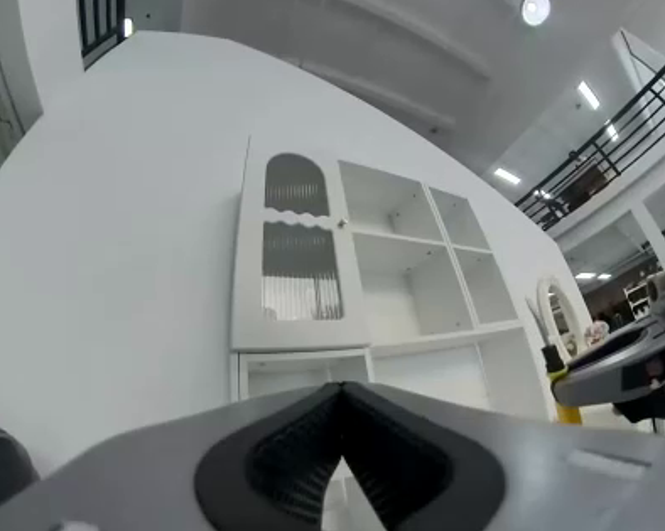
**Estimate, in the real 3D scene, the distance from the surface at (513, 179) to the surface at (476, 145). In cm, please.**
roughly 127.6 centimetres

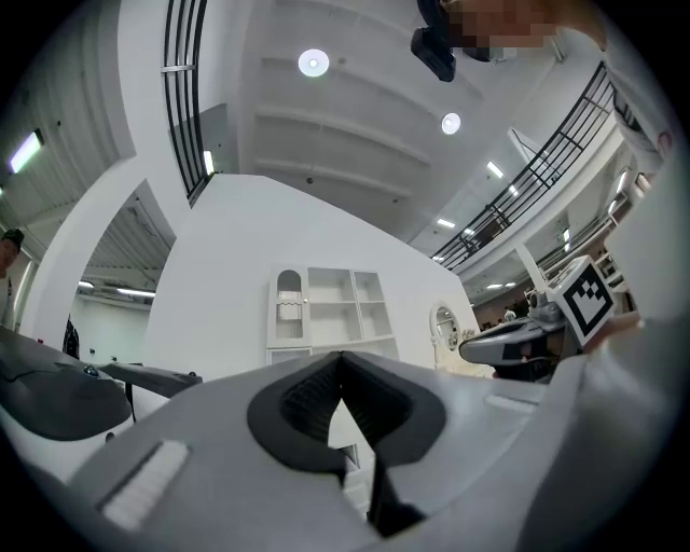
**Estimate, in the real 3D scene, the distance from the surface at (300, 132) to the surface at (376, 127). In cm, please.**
roughly 208.5 centimetres

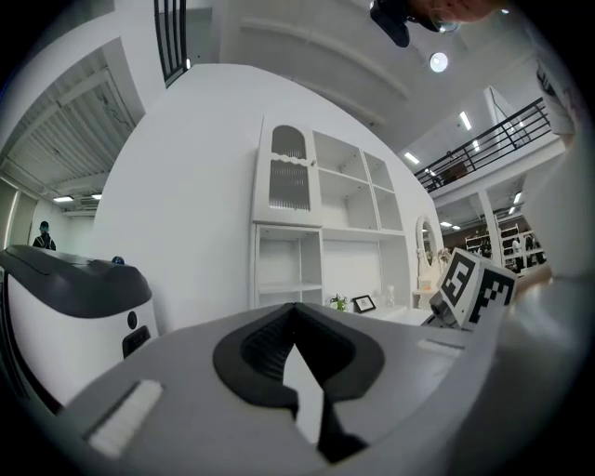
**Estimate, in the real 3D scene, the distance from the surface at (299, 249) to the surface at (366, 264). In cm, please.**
roughly 55.5 centimetres

